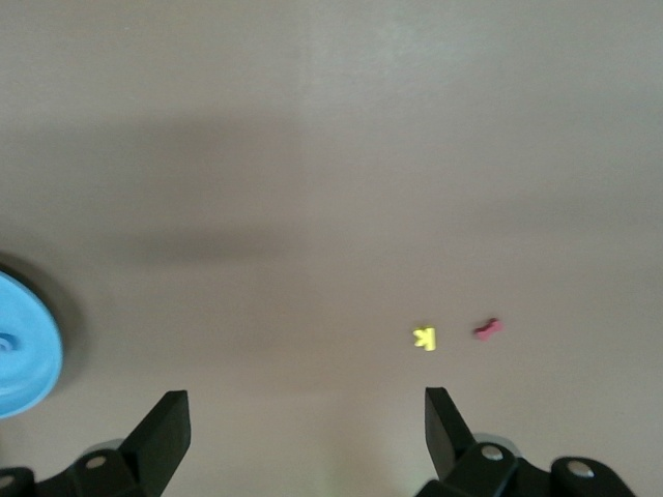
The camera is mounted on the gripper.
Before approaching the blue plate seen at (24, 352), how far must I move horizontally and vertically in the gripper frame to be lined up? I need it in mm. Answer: Left by 330 mm; down by 86 mm.
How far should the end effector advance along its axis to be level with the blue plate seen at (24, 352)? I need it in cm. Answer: 27.1 cm.
